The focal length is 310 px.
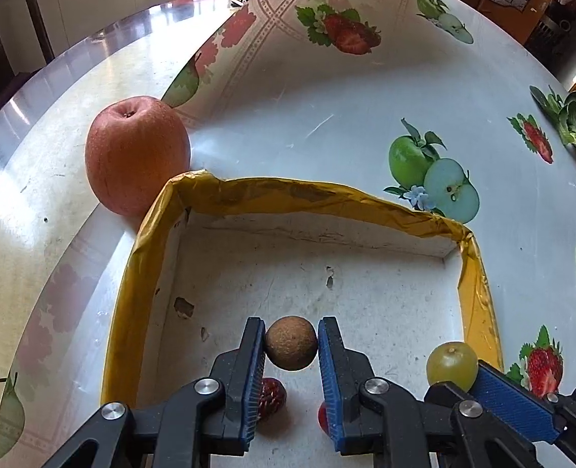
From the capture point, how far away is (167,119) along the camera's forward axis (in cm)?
16.1

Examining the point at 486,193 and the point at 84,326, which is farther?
the point at 486,193

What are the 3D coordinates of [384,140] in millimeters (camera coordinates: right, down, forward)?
(79, -77, 240)

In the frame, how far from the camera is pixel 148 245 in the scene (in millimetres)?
127

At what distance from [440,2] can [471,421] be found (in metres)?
0.48

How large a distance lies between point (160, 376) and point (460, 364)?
14.5 centimetres

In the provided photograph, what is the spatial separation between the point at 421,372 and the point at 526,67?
18.79 inches

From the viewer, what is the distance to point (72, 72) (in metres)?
0.30

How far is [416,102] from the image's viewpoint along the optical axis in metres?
0.26

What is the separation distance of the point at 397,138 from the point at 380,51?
0.358 feet

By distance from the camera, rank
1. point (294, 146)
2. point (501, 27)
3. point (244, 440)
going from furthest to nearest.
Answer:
1. point (501, 27)
2. point (294, 146)
3. point (244, 440)

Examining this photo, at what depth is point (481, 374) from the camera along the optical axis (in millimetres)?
111

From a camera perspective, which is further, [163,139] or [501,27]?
[501,27]

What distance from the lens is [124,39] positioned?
1.147ft

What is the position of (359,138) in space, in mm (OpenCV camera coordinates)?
(57, -77, 238)

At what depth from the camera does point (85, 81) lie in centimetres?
29.6

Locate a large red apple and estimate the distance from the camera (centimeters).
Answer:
(135, 155), 15.1 centimeters

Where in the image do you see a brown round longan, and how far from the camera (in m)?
(291, 344), 0.110 m

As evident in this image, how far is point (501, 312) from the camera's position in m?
0.20
